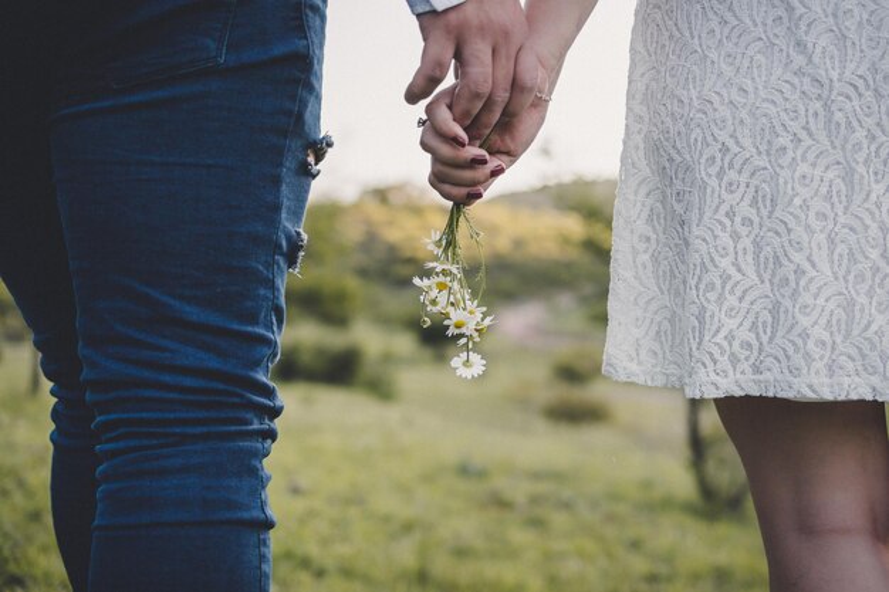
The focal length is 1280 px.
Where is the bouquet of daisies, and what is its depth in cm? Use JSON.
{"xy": [455, 293], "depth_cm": 104.4}
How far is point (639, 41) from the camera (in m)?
0.995
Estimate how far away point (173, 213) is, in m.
0.770
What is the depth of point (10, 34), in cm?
79.5
